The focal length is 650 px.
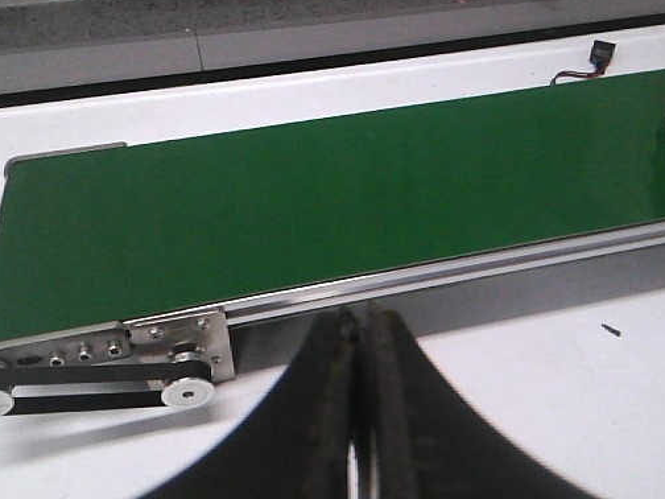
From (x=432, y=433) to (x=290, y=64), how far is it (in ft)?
1.960

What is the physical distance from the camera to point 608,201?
1.296 feet

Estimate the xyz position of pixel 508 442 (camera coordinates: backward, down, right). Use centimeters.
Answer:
(-7.5, 2.2, 2.0)

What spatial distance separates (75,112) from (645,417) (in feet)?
1.682

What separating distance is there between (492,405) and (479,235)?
0.100m

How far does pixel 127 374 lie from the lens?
1.133 feet

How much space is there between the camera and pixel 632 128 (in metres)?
0.441

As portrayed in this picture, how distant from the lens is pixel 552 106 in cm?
46.2

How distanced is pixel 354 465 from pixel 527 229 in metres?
0.296

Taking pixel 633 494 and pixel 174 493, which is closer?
pixel 174 493

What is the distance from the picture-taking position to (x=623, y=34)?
2.166ft

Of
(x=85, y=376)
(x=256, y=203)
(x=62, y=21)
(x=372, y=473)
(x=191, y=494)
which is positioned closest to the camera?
(x=191, y=494)

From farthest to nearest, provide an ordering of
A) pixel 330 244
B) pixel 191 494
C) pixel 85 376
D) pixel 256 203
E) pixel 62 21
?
pixel 62 21, pixel 256 203, pixel 330 244, pixel 85 376, pixel 191 494

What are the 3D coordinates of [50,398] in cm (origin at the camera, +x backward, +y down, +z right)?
(-34.7, 7.6, -14.5)

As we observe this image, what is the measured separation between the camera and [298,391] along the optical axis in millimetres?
89

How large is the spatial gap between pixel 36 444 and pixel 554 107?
1.303 ft

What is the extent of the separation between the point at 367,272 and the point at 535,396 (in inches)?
4.96

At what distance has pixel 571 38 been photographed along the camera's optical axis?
658 mm

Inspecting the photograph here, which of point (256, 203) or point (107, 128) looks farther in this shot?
point (107, 128)

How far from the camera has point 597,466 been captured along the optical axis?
0.357 meters

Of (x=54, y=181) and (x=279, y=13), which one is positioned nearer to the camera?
(x=54, y=181)

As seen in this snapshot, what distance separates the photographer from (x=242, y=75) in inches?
25.07

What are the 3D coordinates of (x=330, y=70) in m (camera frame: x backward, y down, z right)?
(-0.630, -0.177, -0.002)
